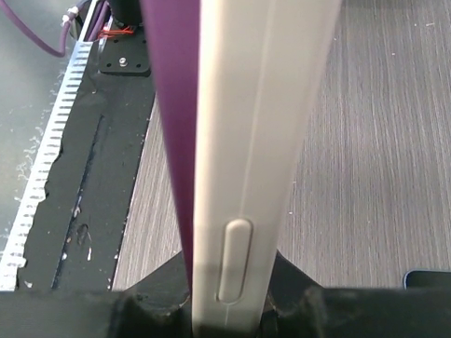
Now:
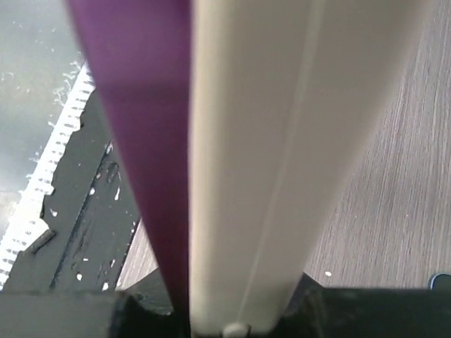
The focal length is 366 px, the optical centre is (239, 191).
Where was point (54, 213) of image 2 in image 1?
[29, 285]
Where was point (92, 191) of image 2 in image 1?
[64, 256]
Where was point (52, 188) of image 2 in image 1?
[24, 260]
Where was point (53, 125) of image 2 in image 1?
[19, 199]
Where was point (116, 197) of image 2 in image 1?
[88, 258]
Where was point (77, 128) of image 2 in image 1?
[43, 198]
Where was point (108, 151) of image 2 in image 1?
[75, 214]
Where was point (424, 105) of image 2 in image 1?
[364, 118]
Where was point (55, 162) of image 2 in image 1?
[25, 234]
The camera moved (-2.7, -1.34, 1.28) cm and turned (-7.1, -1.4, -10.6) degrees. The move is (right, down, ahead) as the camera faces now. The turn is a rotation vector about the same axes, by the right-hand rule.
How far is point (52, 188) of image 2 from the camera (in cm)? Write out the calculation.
Match in image 1: (24, 260)
Lens distortion: small
Without the rotation = (24, 260) rotated by (7.1, 1.4, 10.6) degrees = (33, 175)
Parallax in x = 33 - 52 = -19 px
Pixels from centre = 33 - 239 = -206 px
Depth = (focal length · move right - pixels from centre · move ahead) / parallax = (366 · (-2.7) - (-206) · 1.28) / (-19) = (-988.2 - (-263.68)) / (-19) = -724.52 / (-19) = 38.1 cm
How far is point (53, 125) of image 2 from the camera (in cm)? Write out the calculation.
Match in image 1: (19, 199)
Lens distortion: small
Without the rotation = (19, 199) rotated by (7.1, 1.4, 10.6) degrees = (35, 114)
Parallax in x = 35 - 53 = -18 px
Pixels from centre = 35 - 239 = -204 px
Depth = (focal length · move right - pixels from centre · move ahead) / parallax = (366 · (-2.7) - (-204) · 1.28) / (-18) = (-988.2 - (-261.12)) / (-18) = -727.08 / (-18) = 40.4 cm
